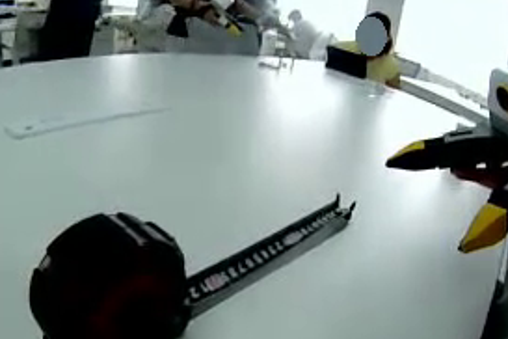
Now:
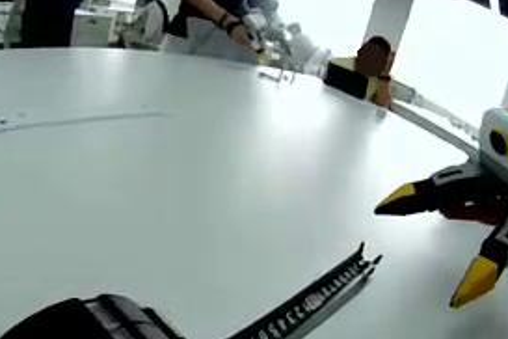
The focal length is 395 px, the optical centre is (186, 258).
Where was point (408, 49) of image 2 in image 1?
[408, 23]
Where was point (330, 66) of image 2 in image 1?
[330, 49]
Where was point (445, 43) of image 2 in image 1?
[445, 14]
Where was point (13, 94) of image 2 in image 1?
[34, 104]
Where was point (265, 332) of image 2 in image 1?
[250, 259]
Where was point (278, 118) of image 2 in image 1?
[275, 102]
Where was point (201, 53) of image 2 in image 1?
[204, 50]
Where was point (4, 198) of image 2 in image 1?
[40, 185]
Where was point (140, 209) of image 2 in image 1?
[151, 184]
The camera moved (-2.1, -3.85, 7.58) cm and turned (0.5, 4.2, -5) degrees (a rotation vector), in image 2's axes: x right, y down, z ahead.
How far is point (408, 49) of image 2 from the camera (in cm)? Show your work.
Same point in image 1: (408, 23)
Lens distortion: too large to triangulate
Depth ≈ 410.7 cm
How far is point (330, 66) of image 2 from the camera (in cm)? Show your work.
Same point in image 1: (330, 49)
Lens distortion: too large to triangulate
Depth ≈ 183.0 cm
